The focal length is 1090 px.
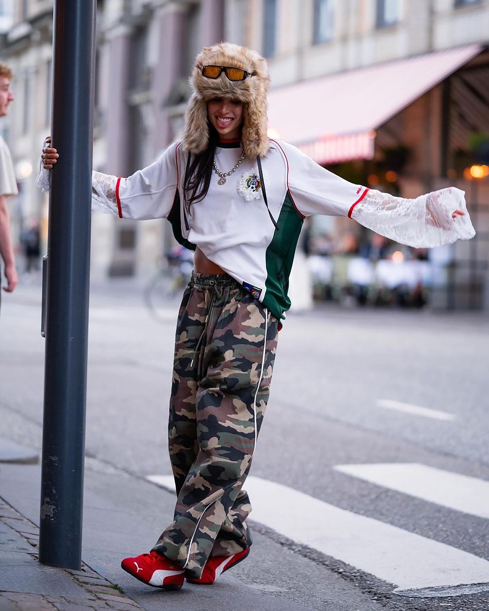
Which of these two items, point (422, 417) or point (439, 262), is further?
point (439, 262)

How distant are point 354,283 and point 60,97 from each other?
1955cm

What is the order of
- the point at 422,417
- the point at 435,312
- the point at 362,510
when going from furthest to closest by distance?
the point at 435,312 > the point at 422,417 > the point at 362,510

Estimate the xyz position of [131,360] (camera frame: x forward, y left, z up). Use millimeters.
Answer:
(11289, 1173, -570)

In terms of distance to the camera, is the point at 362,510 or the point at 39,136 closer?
the point at 362,510

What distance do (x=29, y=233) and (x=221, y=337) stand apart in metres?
30.8

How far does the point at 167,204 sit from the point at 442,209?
3.20 feet

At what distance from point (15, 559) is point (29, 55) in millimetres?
45966

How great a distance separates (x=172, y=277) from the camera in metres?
19.5

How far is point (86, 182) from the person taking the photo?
3.65 meters

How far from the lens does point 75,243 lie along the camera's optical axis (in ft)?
11.9

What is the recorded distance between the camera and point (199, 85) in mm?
3760

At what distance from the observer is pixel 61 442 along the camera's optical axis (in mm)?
3588

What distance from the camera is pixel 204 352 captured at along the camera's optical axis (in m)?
3.72

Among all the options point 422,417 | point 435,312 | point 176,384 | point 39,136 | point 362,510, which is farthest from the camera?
point 39,136

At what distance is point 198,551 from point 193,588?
177mm

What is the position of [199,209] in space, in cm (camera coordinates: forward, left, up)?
(377, 16, 33)

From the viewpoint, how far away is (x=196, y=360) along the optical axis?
3756 millimetres

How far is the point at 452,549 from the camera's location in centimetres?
459

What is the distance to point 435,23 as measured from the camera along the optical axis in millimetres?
22125

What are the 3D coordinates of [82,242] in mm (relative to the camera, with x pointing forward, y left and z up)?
(3629, 543, 209)

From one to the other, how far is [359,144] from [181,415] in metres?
17.1

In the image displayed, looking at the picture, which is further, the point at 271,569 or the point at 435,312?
the point at 435,312
